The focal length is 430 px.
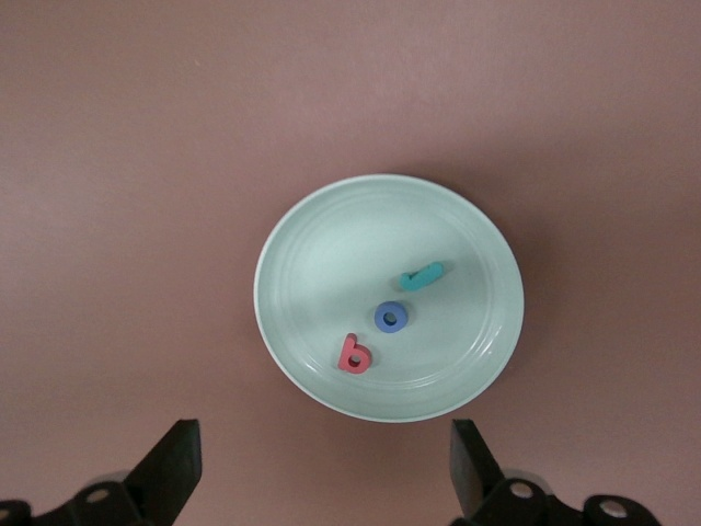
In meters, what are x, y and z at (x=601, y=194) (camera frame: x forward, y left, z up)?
(0.287, -0.169, 0.050)

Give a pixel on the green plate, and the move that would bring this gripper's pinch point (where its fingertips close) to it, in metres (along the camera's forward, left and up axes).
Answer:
[318, 253], offset (0.159, 0.017, 0.073)

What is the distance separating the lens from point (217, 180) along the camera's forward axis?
12.62 inches

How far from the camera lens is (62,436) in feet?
1.415

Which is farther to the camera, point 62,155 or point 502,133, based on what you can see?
point 62,155

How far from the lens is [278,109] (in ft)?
0.974

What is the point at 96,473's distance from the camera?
1.454 feet

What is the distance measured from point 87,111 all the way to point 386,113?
0.735ft

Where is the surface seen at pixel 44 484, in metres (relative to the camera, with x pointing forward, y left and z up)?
(0.459, 0.337, -0.237)

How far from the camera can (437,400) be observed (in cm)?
33.5

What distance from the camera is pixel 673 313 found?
307 mm

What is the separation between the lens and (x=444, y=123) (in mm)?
286

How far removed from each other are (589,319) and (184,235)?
0.321m

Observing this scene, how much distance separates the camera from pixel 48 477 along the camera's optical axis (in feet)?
1.491

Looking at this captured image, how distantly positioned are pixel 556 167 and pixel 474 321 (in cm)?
12.3

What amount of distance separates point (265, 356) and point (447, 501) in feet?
0.712

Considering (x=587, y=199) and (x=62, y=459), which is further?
(x=62, y=459)

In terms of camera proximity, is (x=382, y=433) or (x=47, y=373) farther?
(x=47, y=373)
